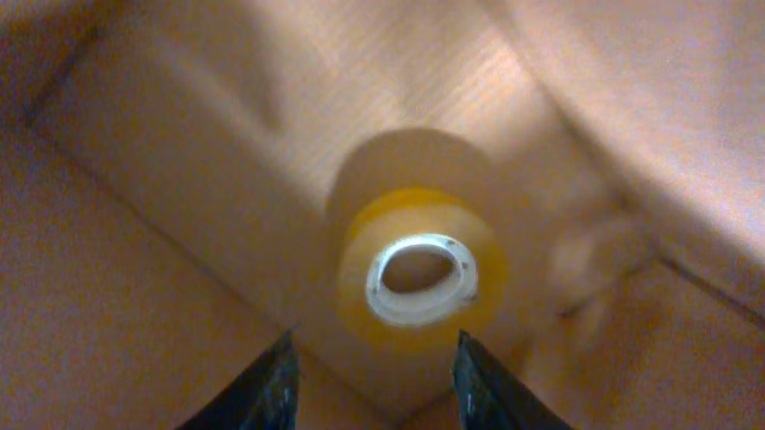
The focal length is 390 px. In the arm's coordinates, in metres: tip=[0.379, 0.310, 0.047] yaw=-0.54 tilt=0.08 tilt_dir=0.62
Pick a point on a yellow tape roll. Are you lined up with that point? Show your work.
Yellow tape roll: at (412, 325)
Where the gripper would land: (375, 270)
Gap right in the image: about 0.014 m
Gap up in the image: about -0.025 m
Image right, in the arm's axes = (cos(yaw), sin(yaw)) = (cos(-0.54), sin(-0.54)) = (0.858, -0.514)
Image up, in the arm's axes = (-sin(yaw), cos(yaw)) = (0.514, 0.858)
Move = gap right * image right + gap up * image up = 0.014 * (0.858, -0.514) + (-0.025) * (0.514, 0.858) = (-0.001, -0.029) m
Target = tip + move = (0.379, 0.310) + (-0.001, -0.029) = (0.378, 0.281) m
Distance to move = sqrt((-0.001)^2 + (-0.029)^2) = 0.029 m
Lined up (within 0.02 m)? 0.029 >= 0.02, so no
